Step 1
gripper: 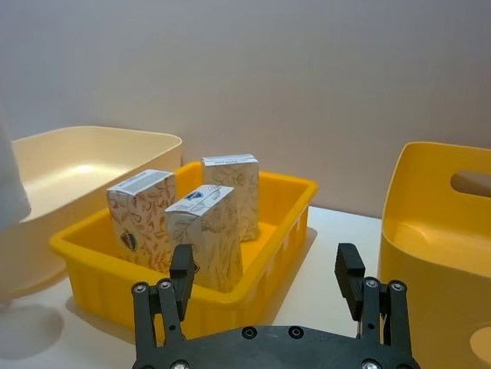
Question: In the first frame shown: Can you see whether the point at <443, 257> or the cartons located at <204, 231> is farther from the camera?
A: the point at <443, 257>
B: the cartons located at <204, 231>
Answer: A

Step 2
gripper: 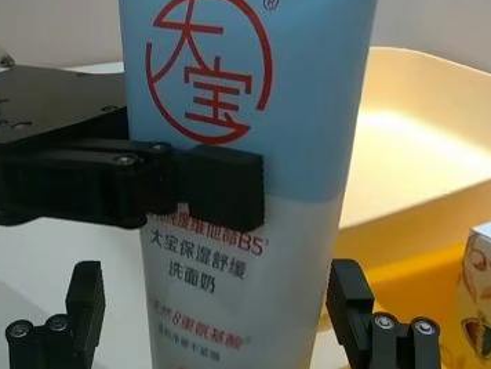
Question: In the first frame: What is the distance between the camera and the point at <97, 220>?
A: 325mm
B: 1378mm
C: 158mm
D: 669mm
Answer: A

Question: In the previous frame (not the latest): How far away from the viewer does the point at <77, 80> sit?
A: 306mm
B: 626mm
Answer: B

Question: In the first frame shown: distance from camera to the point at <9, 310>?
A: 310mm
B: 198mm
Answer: A

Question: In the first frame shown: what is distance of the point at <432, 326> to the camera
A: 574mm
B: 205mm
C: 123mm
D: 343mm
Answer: B

